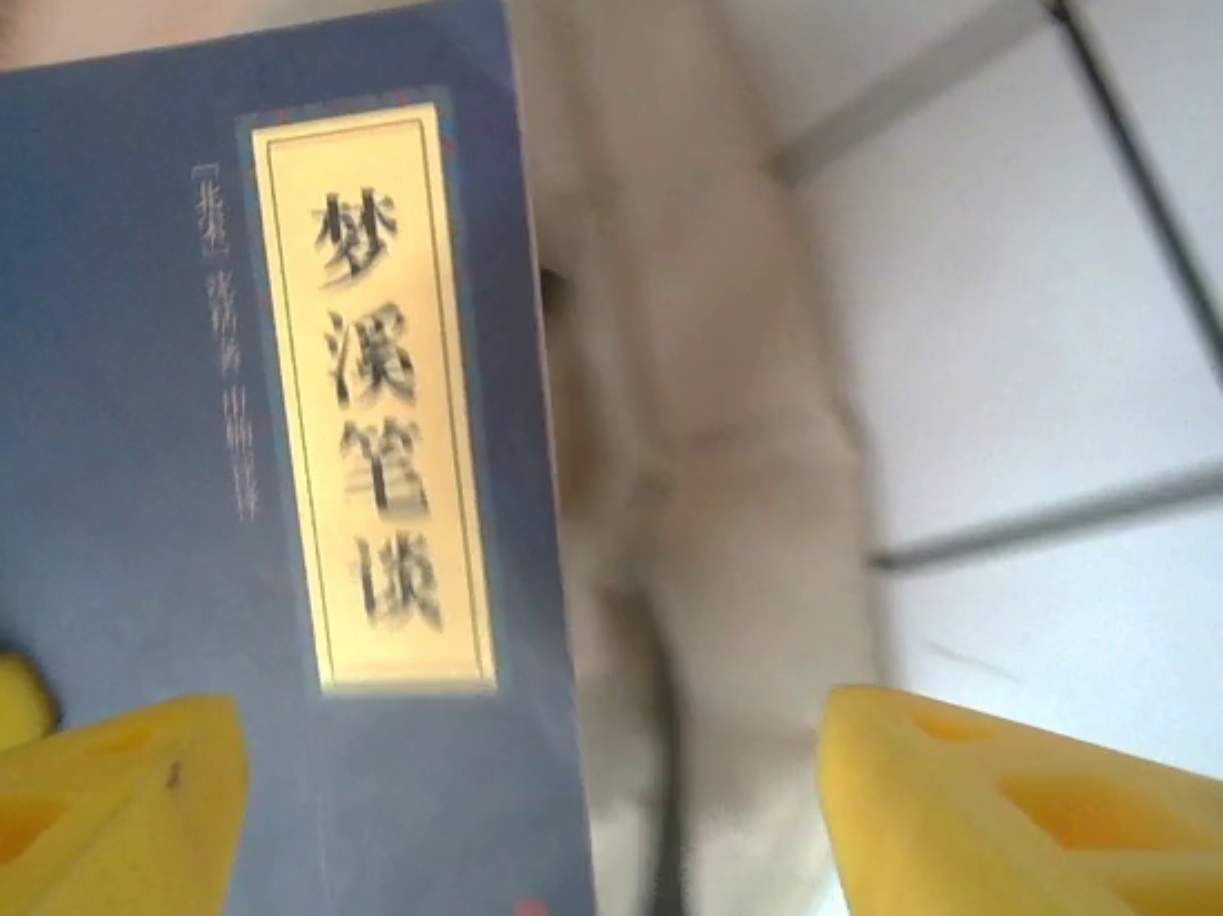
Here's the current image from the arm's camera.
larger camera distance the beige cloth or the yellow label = beige cloth
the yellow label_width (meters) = 0.029
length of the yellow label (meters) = 0.092
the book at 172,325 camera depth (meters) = 0.145
